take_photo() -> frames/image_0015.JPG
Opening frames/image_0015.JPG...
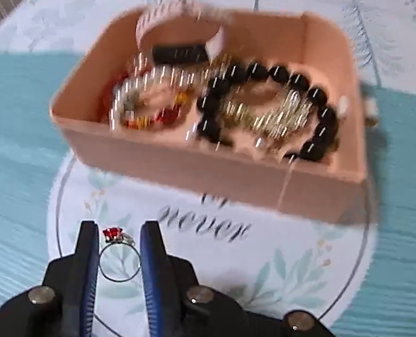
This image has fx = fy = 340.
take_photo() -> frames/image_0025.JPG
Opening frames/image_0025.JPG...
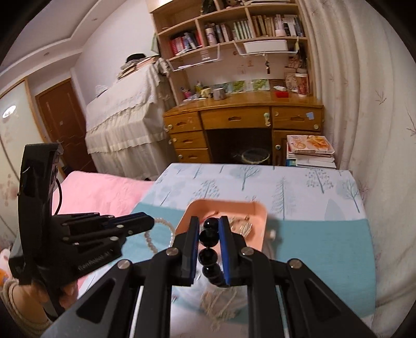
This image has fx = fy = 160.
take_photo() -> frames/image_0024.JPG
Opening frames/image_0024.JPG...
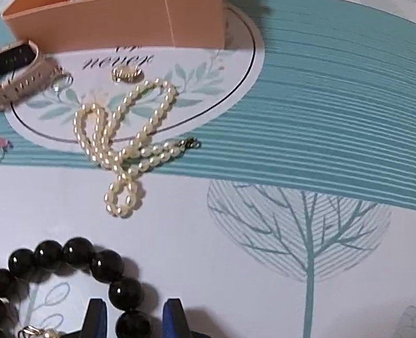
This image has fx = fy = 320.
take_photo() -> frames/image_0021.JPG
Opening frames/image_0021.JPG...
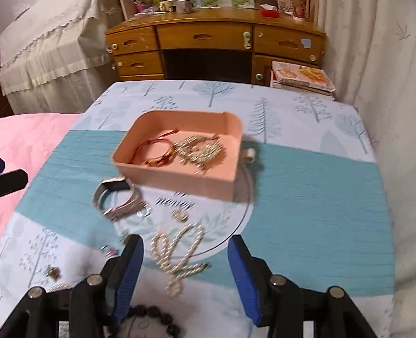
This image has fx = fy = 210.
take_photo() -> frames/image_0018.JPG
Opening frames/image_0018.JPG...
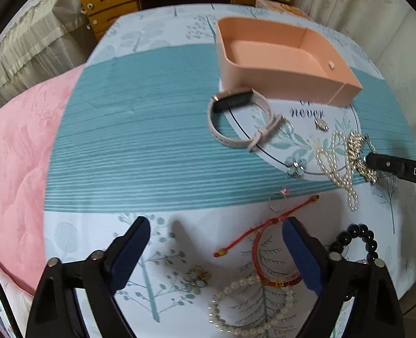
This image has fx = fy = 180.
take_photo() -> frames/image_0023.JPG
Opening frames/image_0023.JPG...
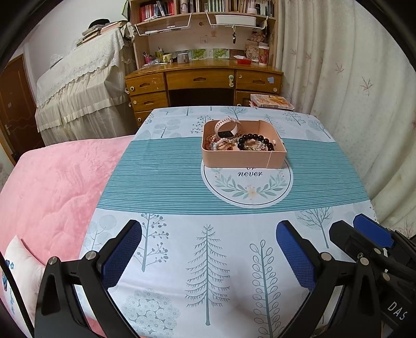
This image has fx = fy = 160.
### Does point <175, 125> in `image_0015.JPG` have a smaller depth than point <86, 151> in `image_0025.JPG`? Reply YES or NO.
YES

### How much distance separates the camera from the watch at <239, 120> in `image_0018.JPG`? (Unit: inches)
Roughly 6.8 in

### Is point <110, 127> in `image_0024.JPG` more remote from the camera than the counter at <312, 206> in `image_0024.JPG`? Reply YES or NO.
YES

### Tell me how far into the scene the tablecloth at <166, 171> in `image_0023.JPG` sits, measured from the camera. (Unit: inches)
Roughly 13.5 in

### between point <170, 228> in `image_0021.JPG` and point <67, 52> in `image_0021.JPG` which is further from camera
Point <67, 52> in `image_0021.JPG`

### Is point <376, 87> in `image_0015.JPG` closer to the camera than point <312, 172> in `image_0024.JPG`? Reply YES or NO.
NO

